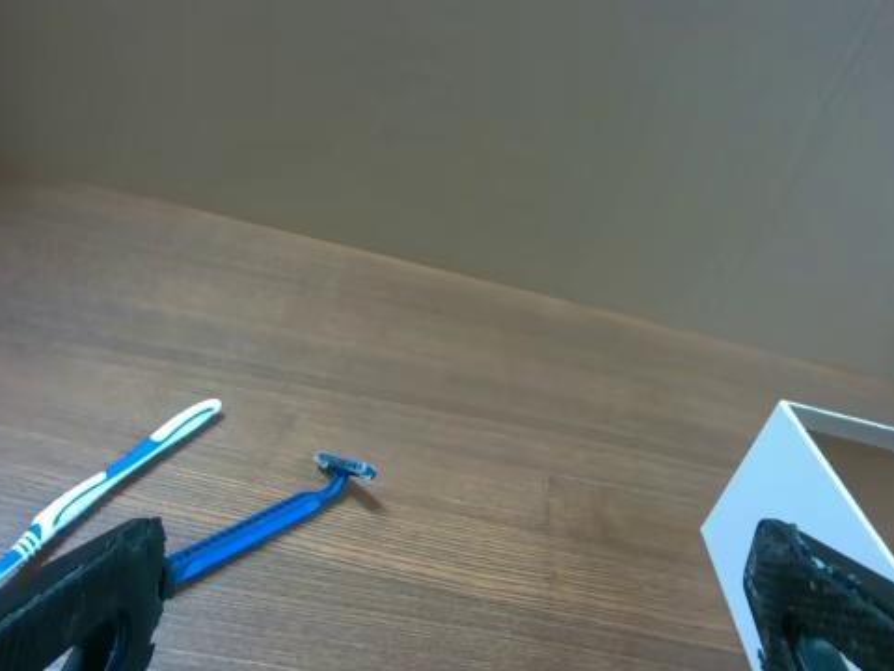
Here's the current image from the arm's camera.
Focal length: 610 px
Operator: How far does the arm still need to advance before the fingertips are even with the razor at (267, 526) (mm)? Number only.
Robot: 155
Operator: How far does the arm still need to advance before the fingertips are even with the toothbrush at (108, 479) (mm)? Number only.
Robot: 162
Operator: Which way is the razor at (267, 526) from the gripper, left or right?
Robot: left
Operator: Q: lateral offset of the toothbrush at (108, 479) from the end effector's fingertips. In mm, please. Number only. Count right as positive.
Robot: -172
